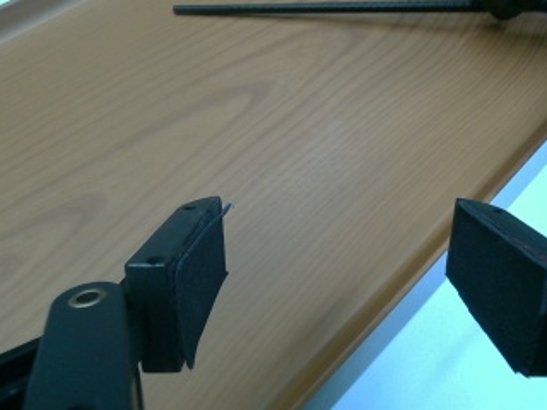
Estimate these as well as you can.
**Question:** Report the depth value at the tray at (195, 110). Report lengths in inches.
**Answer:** Around 7.7 inches

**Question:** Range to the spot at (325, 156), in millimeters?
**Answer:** Around 177 millimeters

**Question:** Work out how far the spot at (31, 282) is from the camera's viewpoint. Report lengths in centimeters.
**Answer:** Around 15.9 centimeters

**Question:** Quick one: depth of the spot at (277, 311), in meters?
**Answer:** Around 0.146 meters

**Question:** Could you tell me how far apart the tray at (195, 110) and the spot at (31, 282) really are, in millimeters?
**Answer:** Around 106 millimeters

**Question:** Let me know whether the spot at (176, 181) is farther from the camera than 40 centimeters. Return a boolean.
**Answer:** False

